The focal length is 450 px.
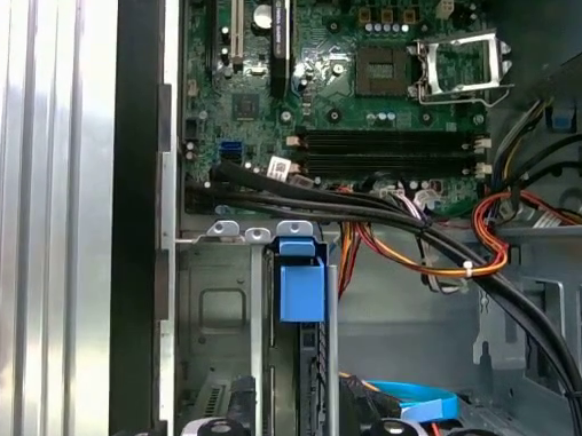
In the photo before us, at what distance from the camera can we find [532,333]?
261 mm

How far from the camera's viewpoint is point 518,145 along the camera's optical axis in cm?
37.4

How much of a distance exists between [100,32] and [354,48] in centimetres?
21.3

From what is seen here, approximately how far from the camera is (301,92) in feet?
1.190

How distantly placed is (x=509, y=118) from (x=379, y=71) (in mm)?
117

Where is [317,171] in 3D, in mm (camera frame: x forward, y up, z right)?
(354, 37, 21)

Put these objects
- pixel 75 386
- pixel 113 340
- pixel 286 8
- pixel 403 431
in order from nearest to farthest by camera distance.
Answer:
pixel 403 431
pixel 113 340
pixel 286 8
pixel 75 386

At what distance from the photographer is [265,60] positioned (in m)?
0.360

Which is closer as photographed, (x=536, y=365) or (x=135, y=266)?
(x=135, y=266)

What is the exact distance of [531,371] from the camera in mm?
321

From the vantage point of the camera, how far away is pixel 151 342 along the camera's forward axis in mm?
194

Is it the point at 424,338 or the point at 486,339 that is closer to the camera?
the point at 486,339

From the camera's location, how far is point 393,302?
1.238 feet

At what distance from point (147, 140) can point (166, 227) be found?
0.040 meters

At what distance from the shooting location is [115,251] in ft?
0.638

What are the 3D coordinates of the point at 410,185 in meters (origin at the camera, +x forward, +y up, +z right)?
(0.354, 0.025, 0.092)

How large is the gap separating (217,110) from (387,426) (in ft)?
0.966

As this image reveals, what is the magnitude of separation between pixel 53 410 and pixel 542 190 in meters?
0.439

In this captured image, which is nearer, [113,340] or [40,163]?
[113,340]

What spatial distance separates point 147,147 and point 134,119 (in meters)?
0.014

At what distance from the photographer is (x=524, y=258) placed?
0.324 metres

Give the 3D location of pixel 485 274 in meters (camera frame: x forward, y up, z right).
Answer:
(0.281, -0.034, 0.118)

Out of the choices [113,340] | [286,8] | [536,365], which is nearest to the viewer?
[113,340]
